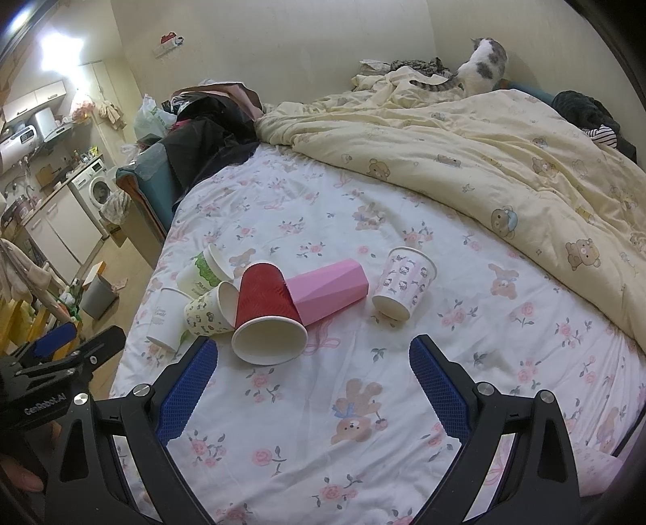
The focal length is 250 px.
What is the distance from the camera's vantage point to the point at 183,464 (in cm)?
19.5

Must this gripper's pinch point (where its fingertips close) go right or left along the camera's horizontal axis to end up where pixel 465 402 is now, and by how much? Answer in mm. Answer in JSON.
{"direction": "right", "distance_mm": 49}

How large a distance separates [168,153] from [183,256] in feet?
1.200

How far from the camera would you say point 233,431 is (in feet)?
0.751

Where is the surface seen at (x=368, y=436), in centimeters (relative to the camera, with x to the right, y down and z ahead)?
(5.4, 16.5, 20.0)

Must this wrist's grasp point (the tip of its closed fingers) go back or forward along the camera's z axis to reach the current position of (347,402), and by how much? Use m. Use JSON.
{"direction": "forward", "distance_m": 0.106}

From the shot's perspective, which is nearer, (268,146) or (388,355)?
(388,355)

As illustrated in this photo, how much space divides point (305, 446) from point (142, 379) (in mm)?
263

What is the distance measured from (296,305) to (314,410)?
0.395 ft

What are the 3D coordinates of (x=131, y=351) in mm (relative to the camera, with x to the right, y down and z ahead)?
(-296, 134, 310)

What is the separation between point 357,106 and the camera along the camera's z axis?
2.997 ft

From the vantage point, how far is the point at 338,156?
0.567 meters

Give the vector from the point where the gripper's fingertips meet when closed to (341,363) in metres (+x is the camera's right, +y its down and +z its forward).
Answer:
(0.032, 0.073, 0.142)

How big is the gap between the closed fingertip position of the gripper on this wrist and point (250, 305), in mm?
158

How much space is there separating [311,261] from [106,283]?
154.7cm

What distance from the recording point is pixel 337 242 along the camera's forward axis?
421 millimetres

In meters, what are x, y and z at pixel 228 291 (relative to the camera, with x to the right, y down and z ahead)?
(-0.113, 0.031, 0.319)

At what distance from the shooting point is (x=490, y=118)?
0.505 meters

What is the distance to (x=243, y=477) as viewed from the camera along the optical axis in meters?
0.184

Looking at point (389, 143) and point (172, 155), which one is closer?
point (389, 143)

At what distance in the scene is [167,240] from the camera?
0.506 m

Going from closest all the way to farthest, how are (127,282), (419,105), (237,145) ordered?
(419,105) < (237,145) < (127,282)

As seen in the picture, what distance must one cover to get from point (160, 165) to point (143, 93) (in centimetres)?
126.8

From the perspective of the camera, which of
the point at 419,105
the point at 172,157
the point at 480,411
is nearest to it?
the point at 480,411

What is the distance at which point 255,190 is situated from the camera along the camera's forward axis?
603 millimetres

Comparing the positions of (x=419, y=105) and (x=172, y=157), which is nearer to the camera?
(x=172, y=157)

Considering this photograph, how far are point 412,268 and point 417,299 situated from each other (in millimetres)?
37
